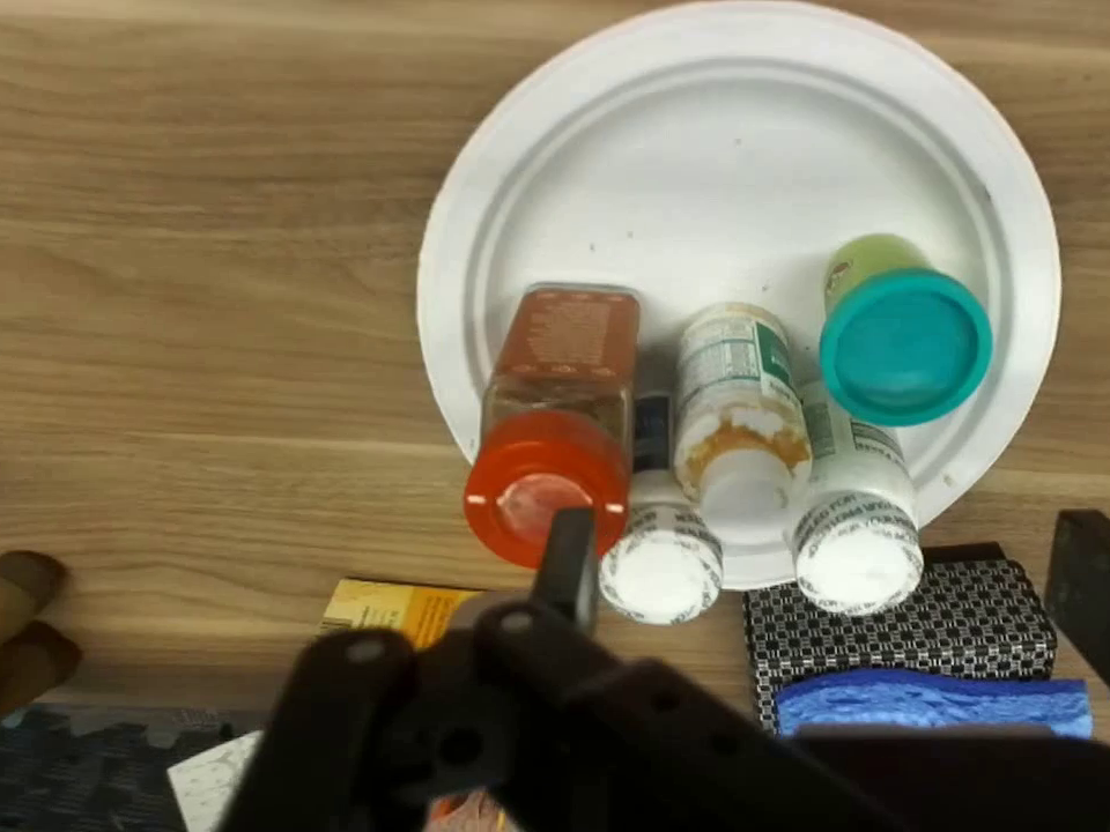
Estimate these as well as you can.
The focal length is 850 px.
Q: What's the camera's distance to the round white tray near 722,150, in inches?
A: about 11.0 inches
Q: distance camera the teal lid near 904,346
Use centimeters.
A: about 25.3 centimeters
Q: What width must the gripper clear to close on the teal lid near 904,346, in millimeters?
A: about 49 millimeters
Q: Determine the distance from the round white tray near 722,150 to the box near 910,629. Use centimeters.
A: about 19.2 centimeters
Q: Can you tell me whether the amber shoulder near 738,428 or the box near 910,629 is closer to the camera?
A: the amber shoulder
